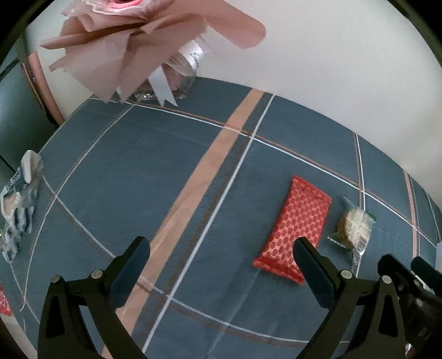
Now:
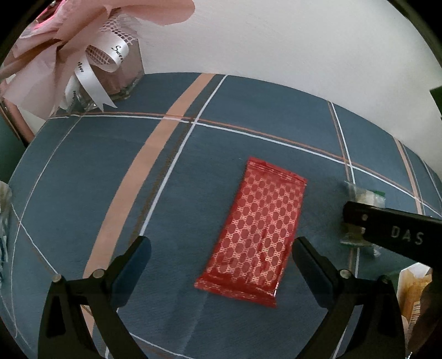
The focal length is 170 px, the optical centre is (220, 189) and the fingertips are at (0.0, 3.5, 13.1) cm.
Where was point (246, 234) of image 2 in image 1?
[290, 231]
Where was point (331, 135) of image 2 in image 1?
[352, 164]
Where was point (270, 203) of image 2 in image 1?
[307, 211]
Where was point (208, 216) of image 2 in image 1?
[263, 214]
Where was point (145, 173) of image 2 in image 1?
[212, 173]
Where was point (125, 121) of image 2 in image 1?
[184, 120]
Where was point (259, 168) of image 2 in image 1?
[301, 185]
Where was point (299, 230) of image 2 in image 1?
[323, 233]
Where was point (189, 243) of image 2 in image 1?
[248, 233]
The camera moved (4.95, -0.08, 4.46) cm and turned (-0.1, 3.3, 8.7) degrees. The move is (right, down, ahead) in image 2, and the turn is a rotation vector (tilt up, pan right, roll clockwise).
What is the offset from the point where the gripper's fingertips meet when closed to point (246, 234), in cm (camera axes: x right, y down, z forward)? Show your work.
Same point in image 1: (290, 231)
Lens distortion: too large to triangulate
Depth by eye ≈ 11.8 cm
Right of the camera = (x - centre x) * depth / focal length = (246 - 220) * 11.8 / 170 = 1.8 cm
Down from the camera = (y - centre y) * depth / focal length = (234 - 189) * 11.8 / 170 = 3.1 cm
From the fingertips = (right, down, depth) - fingertips = (1.8, 3.1, 11.8) - (0.0, 3.5, 13.1) = (1.8, -0.4, -1.3) cm
Between the fingers? yes
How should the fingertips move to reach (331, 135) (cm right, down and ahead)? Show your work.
Same point in image 1: (352, 164)
Lens distortion: too large to triangulate
Depth by eye ≈ 18.7 cm
Right of the camera ≈ 15.2 cm
Down from the camera ≈ -7.4 cm
From the fingertips = (right, down, depth) - fingertips = (15.2, -7.4, 18.7) - (0.0, 3.5, 13.1) = (15.2, -10.9, 5.6) cm
Between the fingers? no
